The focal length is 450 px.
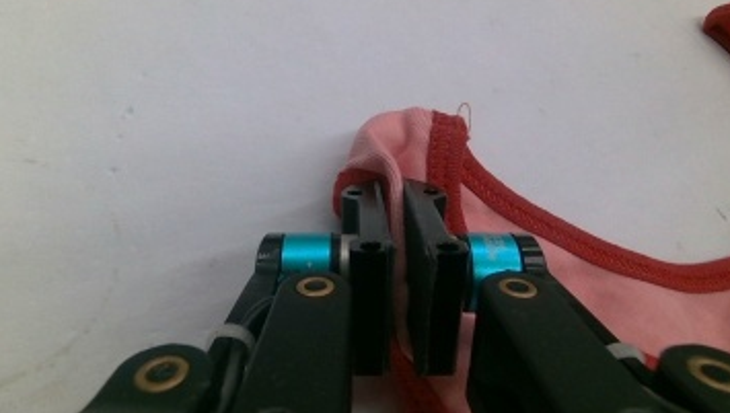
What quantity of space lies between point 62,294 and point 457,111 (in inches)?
4.64

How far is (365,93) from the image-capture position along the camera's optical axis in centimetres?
13.8

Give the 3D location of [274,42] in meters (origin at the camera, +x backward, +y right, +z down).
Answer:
(-0.137, -0.028, -0.051)

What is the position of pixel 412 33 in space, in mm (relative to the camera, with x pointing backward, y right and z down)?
(-157, 16, -60)

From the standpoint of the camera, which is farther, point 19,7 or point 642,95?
point 642,95

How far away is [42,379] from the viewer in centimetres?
8.1

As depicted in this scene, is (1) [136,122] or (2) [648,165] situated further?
(2) [648,165]

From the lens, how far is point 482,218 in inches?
4.50

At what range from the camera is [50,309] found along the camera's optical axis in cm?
8.7

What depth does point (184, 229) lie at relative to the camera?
10.2 cm

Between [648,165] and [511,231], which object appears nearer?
[511,231]

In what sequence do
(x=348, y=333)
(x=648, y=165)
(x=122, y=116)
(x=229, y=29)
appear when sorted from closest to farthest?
(x=348, y=333) → (x=122, y=116) → (x=229, y=29) → (x=648, y=165)

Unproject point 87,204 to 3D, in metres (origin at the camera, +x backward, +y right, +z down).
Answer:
(-0.099, -0.063, -0.001)

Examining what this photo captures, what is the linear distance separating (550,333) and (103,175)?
0.326 ft

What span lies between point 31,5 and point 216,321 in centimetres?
10.3

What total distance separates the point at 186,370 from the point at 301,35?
0.11 metres

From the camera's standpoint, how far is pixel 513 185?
0.13m

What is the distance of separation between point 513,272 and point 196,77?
0.10m

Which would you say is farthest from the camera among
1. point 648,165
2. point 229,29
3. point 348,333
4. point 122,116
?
point 648,165

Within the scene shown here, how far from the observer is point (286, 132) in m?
0.12

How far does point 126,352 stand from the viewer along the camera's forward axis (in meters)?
0.09

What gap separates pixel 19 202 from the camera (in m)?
0.10

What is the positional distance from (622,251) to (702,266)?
0.03 meters
